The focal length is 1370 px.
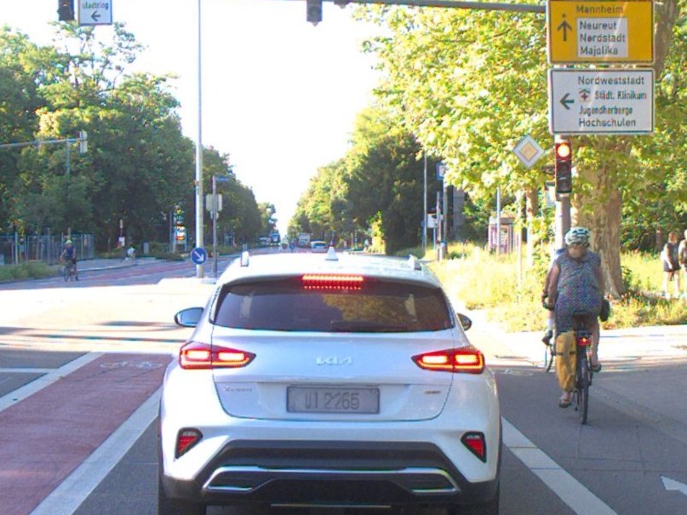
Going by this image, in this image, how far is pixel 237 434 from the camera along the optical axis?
6695 mm

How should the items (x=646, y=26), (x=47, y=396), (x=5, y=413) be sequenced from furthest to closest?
(x=646, y=26) → (x=47, y=396) → (x=5, y=413)

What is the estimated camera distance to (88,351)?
64.8 ft

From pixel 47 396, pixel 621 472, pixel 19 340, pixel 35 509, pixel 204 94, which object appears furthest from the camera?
pixel 204 94

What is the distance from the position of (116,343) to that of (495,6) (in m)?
8.24

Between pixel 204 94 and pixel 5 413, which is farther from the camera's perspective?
pixel 204 94

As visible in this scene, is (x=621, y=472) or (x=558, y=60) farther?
(x=558, y=60)

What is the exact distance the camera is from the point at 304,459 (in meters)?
6.64

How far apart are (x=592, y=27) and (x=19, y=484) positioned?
16147mm

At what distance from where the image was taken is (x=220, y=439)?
6784 millimetres

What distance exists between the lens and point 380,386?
6.74m

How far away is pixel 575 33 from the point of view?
22.8m

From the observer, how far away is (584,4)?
75.0 feet

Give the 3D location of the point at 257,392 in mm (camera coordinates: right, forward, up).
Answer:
(-418, 6722, -631)

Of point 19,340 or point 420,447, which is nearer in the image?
point 420,447

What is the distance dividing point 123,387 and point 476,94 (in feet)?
39.4

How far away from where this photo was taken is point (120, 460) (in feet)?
33.1

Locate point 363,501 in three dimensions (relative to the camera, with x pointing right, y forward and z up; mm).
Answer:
(96, 6683, -1130)

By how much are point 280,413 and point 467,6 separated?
17271mm

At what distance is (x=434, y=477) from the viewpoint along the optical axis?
6.73 m

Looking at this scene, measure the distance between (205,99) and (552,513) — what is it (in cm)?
4172

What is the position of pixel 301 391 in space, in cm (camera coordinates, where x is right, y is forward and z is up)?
(-20, 669, -62)

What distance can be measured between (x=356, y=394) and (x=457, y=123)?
1936 centimetres
